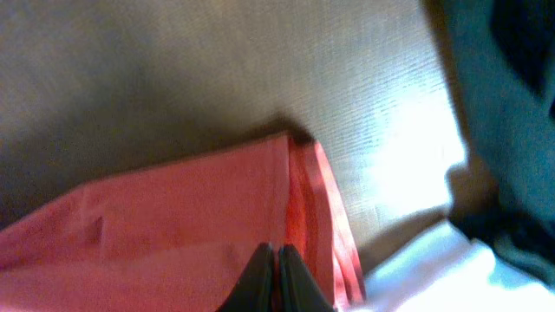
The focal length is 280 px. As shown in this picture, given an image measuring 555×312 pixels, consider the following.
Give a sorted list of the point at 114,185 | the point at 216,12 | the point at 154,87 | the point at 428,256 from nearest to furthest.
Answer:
the point at 216,12 < the point at 154,87 < the point at 114,185 < the point at 428,256

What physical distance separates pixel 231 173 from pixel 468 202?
0.591ft

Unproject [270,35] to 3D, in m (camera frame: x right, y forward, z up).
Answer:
(-0.002, 0.163, 0.070)

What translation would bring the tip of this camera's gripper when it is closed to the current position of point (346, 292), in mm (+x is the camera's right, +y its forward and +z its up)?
(61, 145, -83)

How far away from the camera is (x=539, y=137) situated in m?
0.15

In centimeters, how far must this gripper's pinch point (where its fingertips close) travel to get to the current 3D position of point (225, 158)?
10.7

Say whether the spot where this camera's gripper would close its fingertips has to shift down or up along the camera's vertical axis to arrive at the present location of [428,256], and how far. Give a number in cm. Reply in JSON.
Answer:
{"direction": "down", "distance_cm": 4.7}

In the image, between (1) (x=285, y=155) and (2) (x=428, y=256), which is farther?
(2) (x=428, y=256)

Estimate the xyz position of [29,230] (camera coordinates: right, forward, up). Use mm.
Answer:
(-189, 214, -58)

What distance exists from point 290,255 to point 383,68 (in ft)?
0.44

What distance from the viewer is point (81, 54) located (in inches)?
6.70

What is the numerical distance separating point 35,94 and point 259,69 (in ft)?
0.49

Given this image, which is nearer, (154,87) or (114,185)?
(154,87)

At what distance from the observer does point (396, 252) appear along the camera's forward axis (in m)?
0.24

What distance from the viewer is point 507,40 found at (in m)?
0.15

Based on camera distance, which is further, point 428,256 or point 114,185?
point 428,256

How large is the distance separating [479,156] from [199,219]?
19.7cm

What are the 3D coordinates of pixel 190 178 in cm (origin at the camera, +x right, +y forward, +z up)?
(-5.8, 19.4, -1.6)

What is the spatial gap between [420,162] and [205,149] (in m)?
0.15

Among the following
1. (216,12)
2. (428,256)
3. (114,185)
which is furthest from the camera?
(428,256)

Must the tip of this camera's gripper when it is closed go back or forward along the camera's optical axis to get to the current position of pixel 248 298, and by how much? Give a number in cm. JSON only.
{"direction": "back", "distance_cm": 3.6}

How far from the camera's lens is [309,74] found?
0.565 ft

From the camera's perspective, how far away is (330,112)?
0.18m

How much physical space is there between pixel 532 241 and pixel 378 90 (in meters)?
0.14

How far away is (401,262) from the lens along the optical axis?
0.24m

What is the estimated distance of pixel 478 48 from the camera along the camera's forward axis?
0.15m

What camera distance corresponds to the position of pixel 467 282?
19.4 centimetres
